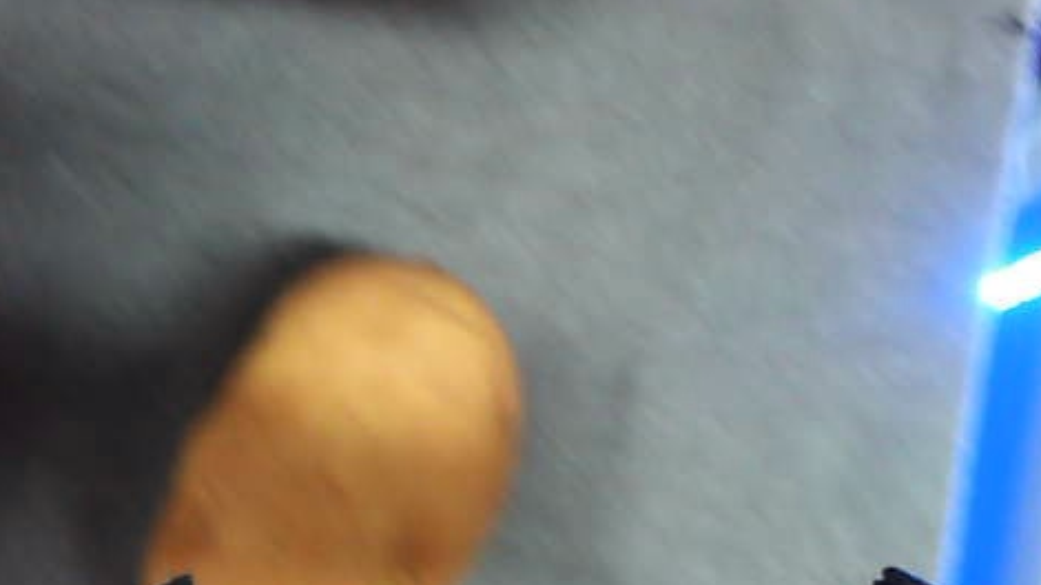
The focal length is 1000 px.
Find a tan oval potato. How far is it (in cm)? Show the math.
Location: (346, 464)
Edge pixels: (203, 413), (458, 581)
Size in pixels = sqrt((458 - 203)^2 + (581 - 413)^2) = 305 px
Physical size: about 5.7 cm
Depth = focal length * physical size / size in pixels = 1000 * 5.7 / 305 = 18.7 cm
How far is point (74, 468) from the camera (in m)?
0.23
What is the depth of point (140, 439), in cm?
22.6
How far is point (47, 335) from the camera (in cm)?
22.5
